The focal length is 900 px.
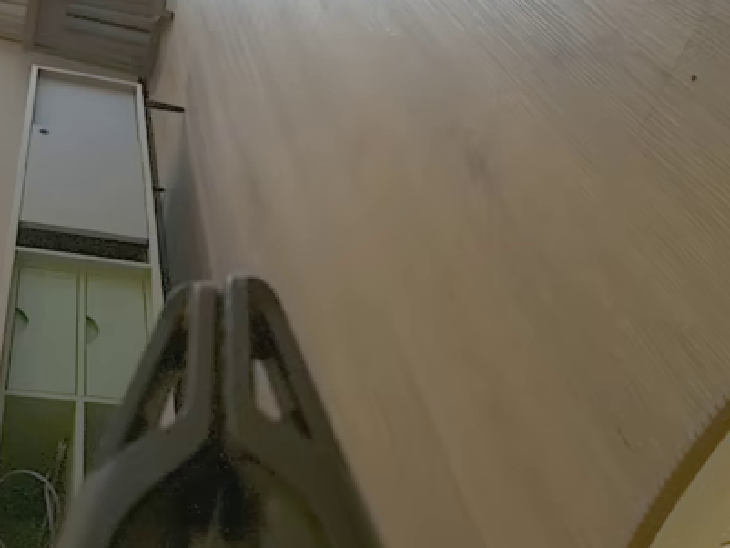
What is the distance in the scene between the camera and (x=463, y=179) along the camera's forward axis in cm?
108.3

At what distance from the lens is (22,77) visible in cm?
324.1

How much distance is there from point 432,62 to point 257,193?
829mm

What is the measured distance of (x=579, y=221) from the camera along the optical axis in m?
0.866

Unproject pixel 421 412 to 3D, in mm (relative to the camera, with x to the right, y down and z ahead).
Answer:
(63, 164, 1141)

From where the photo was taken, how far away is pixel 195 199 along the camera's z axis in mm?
2546

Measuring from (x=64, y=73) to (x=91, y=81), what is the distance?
8.9cm

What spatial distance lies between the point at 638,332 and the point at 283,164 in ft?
3.568

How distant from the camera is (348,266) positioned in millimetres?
1405

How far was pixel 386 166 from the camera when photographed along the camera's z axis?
4.257 ft

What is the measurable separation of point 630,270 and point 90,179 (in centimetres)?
171.6

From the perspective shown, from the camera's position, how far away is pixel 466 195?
1072 millimetres

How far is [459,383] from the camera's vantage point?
3.475 feet

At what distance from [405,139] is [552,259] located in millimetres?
394

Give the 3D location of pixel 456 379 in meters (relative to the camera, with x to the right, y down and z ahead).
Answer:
(0.098, 0.116, 1.068)

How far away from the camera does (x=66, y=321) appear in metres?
1.836

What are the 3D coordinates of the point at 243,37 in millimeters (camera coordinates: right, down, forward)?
(-306, -600, 2217)

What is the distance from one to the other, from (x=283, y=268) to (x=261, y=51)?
59.9cm
